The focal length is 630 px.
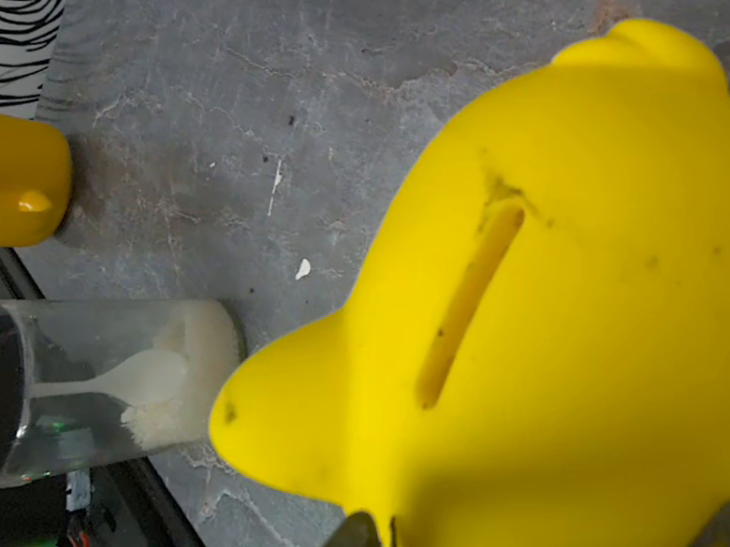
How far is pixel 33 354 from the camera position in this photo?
0.285 m

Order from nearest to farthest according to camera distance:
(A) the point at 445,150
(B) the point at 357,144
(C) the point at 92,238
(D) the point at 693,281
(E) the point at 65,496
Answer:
(D) the point at 693,281, (A) the point at 445,150, (B) the point at 357,144, (E) the point at 65,496, (C) the point at 92,238

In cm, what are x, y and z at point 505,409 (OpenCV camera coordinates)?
(2.1, 1.8, 9.3)

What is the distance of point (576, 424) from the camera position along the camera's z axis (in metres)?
0.089

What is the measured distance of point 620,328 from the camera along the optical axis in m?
0.086

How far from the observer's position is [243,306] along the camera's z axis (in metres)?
0.336

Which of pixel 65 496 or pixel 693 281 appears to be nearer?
pixel 693 281

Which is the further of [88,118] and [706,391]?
[88,118]

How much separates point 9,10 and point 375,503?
2.017 feet

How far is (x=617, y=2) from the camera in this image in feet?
0.598

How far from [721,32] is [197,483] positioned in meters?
0.308

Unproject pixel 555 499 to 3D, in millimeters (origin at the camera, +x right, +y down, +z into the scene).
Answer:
(27, 30, 91)

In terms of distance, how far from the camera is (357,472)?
0.372 ft

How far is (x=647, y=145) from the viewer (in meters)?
0.089

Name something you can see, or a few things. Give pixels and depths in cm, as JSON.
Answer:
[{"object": "yellow piggy bank", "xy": [594, 322], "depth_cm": 8.7}]

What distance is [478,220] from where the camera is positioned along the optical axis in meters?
0.096

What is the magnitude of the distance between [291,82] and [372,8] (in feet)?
0.196

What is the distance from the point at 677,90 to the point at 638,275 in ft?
0.111
